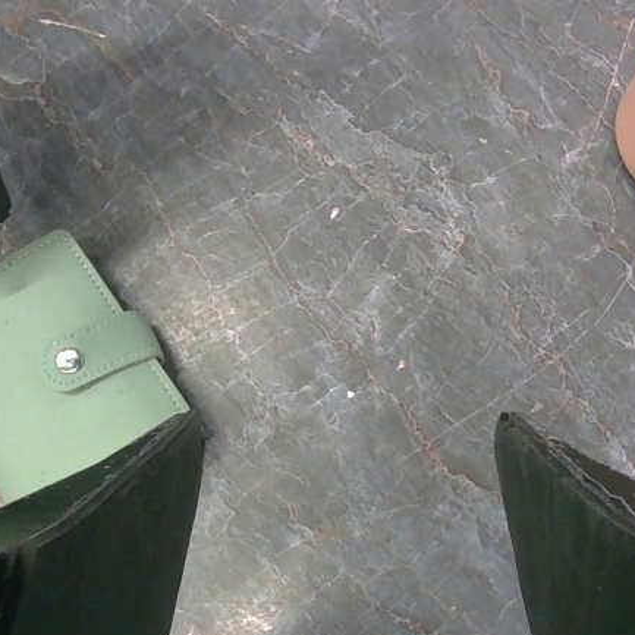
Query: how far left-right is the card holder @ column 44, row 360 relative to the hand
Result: 0.116 m to the left
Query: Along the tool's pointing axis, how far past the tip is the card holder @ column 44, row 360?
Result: approximately 0.068 m
